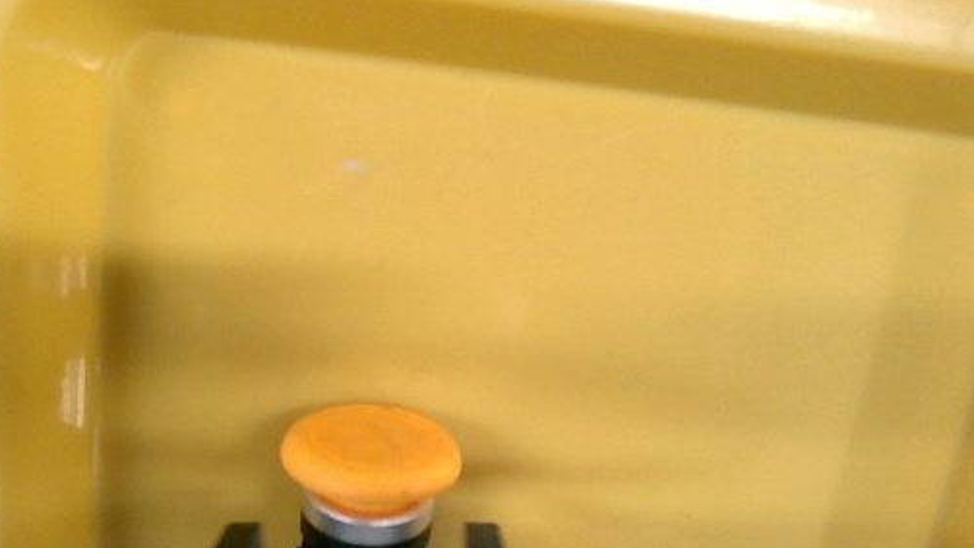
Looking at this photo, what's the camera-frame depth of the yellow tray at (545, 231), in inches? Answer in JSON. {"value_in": 6.8}
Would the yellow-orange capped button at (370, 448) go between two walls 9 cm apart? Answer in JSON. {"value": true}
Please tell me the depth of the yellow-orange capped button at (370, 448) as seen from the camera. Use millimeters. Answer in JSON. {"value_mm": 161}
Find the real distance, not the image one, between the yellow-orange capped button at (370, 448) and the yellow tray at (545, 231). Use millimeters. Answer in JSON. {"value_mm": 63}
